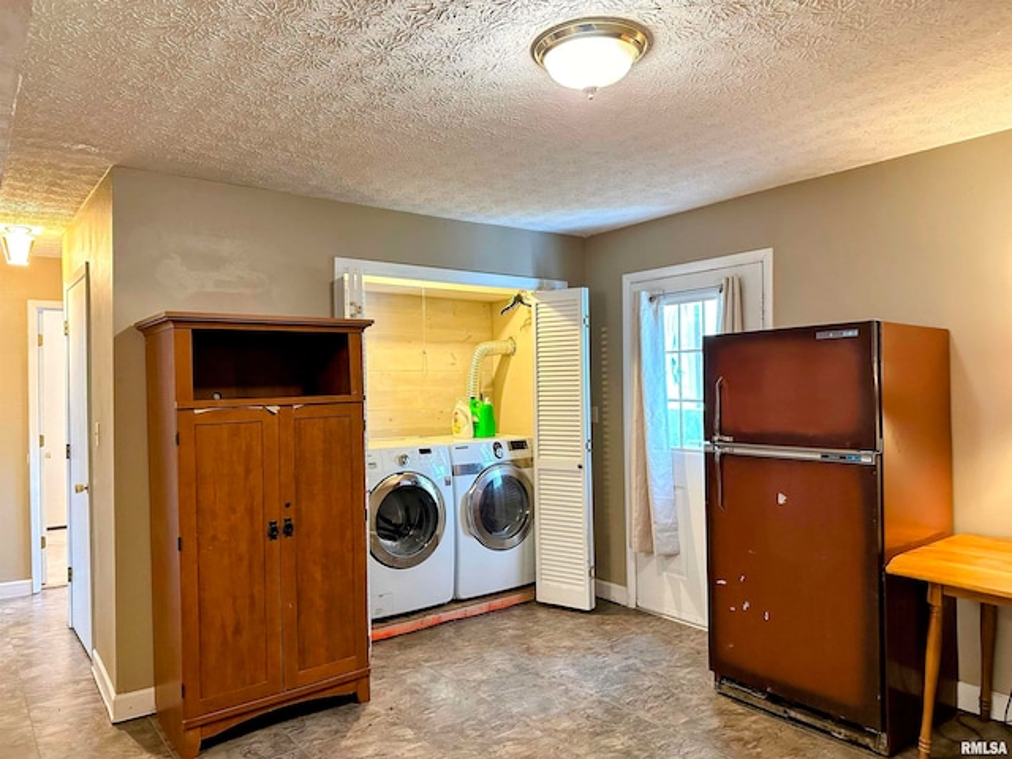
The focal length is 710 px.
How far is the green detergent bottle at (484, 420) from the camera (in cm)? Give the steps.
Edges: (481, 398), (485, 438)
Real size ≈ 27.4 cm
Size in pixels = √((485 − 481)² + (438 − 398)²) = 40 px
Distance from the camera = focal length × real size ÷ size in pixels = 710 × 27.4 ÷ 40 = 486.4 cm
